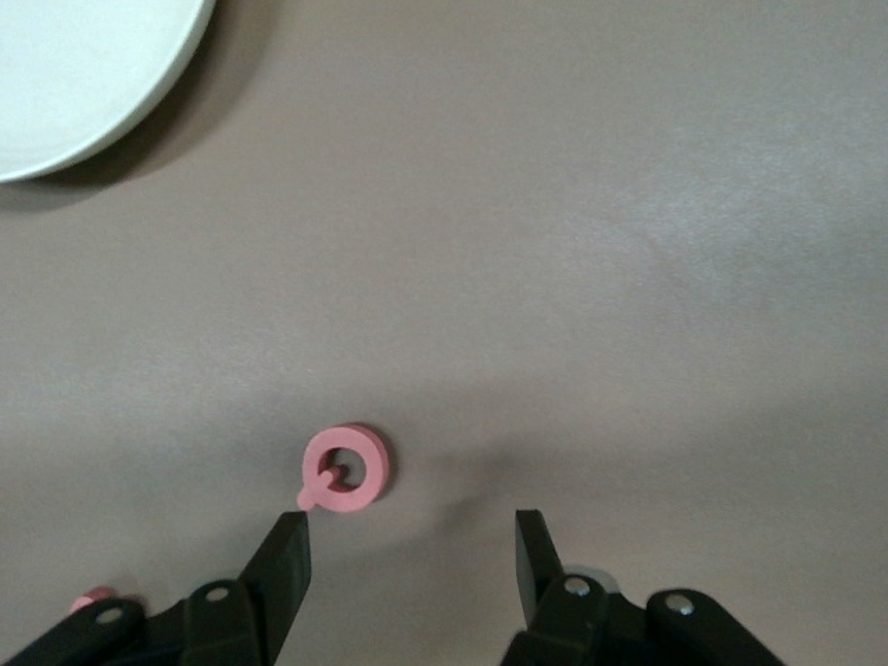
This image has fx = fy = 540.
For a straight-on approach to the beige plate at <70, 71>, what lateral and vertical repositioning does the gripper need first? Answer in mm. Return JSON. Positive means right and down.
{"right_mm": -147, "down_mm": -162}
How far in front of the tool tip does the beige plate at <70, 71> sit along the tool axis, ignoring sideways offset? Answer in mm. Return JSON.
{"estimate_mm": 80}
